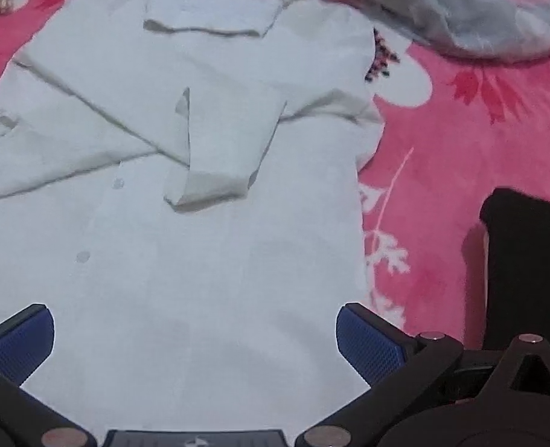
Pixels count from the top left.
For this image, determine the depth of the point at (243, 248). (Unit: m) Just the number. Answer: 0.345
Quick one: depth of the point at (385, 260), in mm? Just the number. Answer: 360
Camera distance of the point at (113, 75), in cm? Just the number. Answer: 44.5
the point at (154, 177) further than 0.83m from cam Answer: No
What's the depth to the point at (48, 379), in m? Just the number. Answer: 0.266
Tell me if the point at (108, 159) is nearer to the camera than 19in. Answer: Yes
